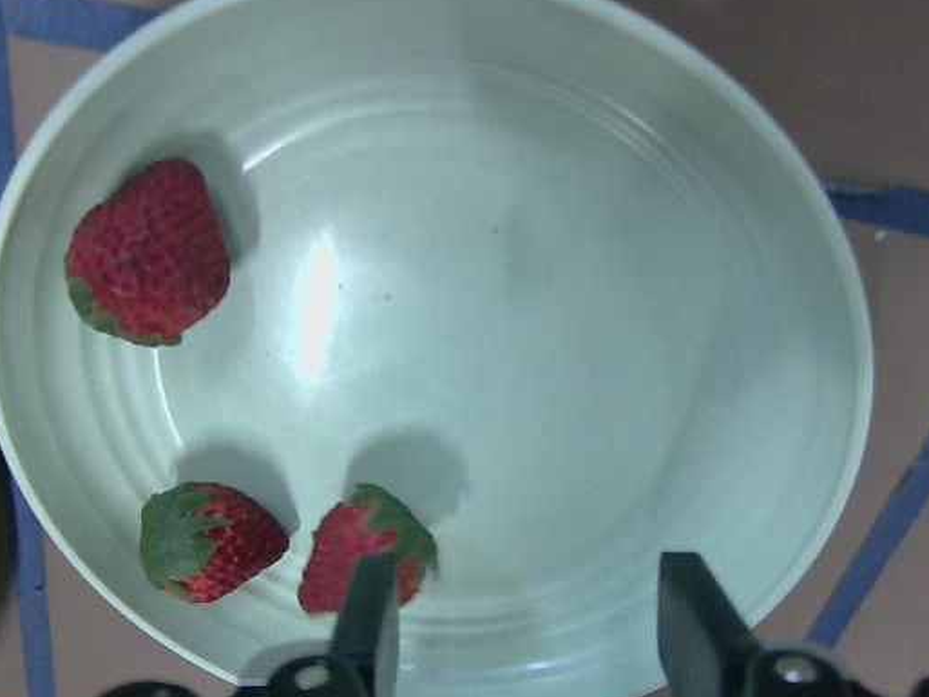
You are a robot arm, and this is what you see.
Prompt: What's the strawberry at (147, 261)'s width (millimetres)?
Response: 35

Prompt: Tell me the distance from the viewpoint to the strawberry at (147, 261). Give it in millimetres.
Response: 166

